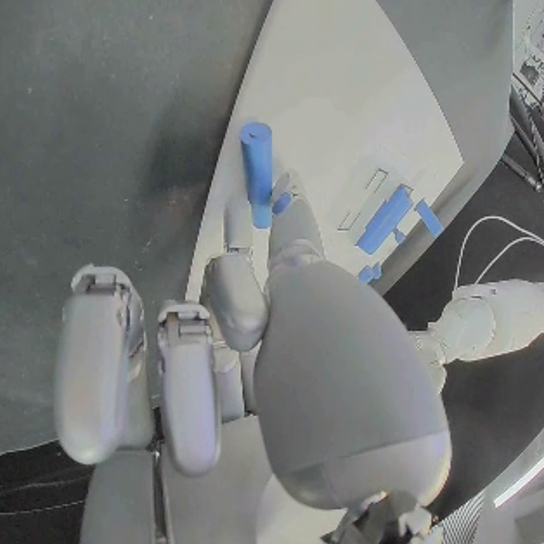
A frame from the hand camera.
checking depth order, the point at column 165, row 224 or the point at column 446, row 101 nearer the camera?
the point at column 165, row 224
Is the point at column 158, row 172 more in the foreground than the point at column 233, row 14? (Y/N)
N
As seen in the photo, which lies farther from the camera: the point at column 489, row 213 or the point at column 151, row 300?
the point at column 489, row 213
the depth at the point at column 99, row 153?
2.9 inches
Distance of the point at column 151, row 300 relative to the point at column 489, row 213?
35.3 inches
